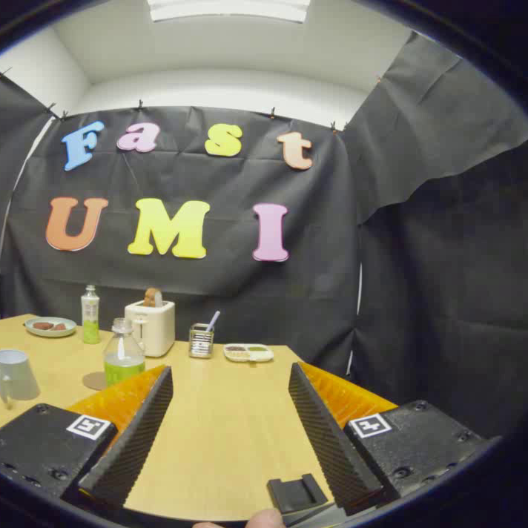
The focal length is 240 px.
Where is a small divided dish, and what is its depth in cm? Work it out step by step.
Location: (249, 352)
Opposite edges: (223, 352), (273, 352)
Size in the image = 273 - 223 = 50 px
True size ≈ 15.8 cm
Depth = focal length * true size / size in the image = 240 * 15.8 / 50 = 75.8 cm
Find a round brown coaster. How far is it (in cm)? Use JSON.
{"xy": [93, 381], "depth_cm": 40.4}
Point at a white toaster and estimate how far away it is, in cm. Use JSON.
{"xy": [151, 327], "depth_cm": 66.0}
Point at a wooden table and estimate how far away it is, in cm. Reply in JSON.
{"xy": [211, 438], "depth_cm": 27.1}
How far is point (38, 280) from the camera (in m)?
0.867
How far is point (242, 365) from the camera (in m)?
0.650
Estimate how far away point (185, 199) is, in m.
1.012
